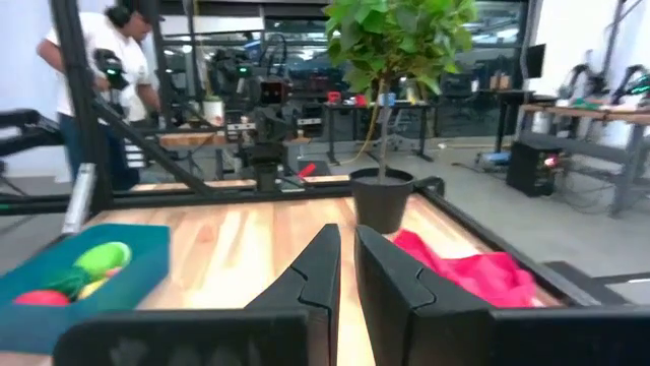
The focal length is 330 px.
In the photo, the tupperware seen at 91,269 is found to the left of the gripper.
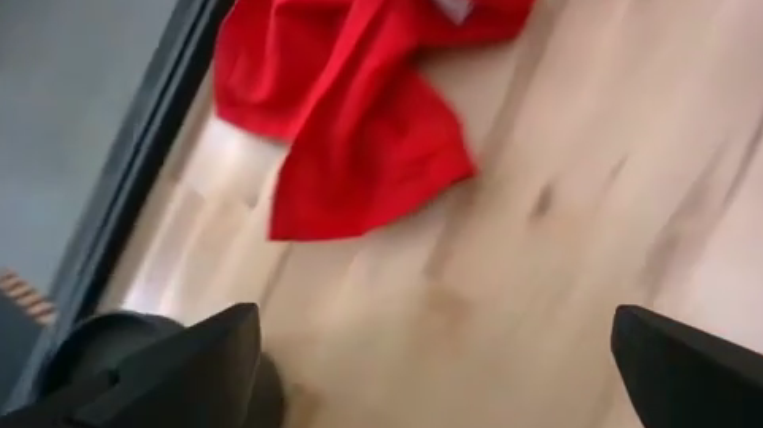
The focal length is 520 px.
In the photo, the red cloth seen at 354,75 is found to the left of the gripper.
